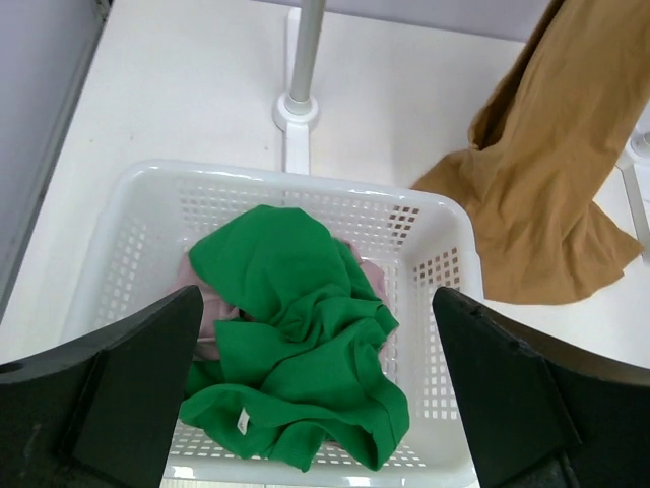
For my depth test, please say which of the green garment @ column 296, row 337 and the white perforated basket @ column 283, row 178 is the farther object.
the white perforated basket

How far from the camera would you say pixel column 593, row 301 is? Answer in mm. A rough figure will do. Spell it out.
five hundred six millimetres

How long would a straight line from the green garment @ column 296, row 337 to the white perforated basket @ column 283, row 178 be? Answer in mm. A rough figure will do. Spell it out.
one hundred fifty-three millimetres

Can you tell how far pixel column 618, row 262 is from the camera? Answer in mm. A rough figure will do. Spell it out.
five hundred twenty-seven millimetres

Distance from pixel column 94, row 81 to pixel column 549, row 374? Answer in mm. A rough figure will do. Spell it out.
six hundred twenty-three millimetres

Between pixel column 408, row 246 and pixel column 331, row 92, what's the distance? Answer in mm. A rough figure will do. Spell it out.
two hundred sixty-eight millimetres

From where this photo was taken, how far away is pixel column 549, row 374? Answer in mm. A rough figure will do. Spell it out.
seventy-eight millimetres

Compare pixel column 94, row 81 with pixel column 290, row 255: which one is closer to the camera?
pixel column 290, row 255

